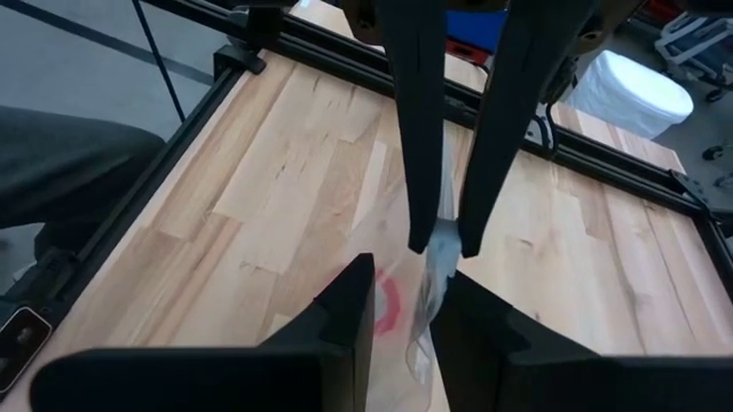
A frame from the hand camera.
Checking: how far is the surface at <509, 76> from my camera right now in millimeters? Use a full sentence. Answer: The estimated depth of the surface at <509, 76> from the camera is 81 mm.
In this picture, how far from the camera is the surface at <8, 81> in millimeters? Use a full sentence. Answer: The surface at <8, 81> sits 1317 mm from the camera.
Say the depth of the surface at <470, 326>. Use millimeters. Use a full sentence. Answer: The distance from the camera to the surface at <470, 326> comes out to 72 mm.
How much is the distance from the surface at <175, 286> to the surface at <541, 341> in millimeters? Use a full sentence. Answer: The distance of the surface at <175, 286> from the surface at <541, 341> is about 306 mm.
